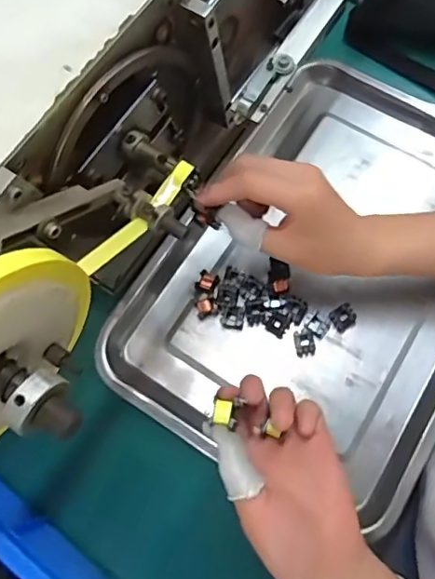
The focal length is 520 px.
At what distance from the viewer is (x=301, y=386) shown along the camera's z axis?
1.550ft

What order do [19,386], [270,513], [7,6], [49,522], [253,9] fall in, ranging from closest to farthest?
[19,386], [7,6], [270,513], [253,9], [49,522]

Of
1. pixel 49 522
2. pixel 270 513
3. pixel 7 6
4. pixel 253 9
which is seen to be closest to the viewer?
pixel 7 6

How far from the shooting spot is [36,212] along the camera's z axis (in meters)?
0.299

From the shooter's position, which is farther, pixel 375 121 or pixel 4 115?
pixel 375 121

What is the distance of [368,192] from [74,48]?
0.316 m

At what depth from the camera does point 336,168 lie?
1.682 feet

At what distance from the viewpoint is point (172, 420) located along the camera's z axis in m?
0.464

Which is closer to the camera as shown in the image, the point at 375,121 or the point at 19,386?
the point at 19,386

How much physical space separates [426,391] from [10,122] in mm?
385

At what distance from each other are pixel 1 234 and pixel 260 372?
0.881 ft

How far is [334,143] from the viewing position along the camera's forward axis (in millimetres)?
516

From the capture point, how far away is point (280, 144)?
0.562m

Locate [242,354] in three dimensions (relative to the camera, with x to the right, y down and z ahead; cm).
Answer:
(2.5, 5.6, 48.5)

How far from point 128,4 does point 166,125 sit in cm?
10.0

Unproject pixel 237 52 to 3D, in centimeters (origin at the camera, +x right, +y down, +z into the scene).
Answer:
(1.6, -19.4, 41.1)

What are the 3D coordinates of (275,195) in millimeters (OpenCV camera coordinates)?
(40, -64, 345)

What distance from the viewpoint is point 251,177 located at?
1.139 feet

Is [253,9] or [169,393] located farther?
[169,393]

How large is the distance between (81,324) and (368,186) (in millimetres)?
323

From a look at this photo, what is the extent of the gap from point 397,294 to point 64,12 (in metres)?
0.360

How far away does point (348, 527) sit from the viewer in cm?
36.2

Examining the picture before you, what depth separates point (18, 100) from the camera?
29.0 centimetres
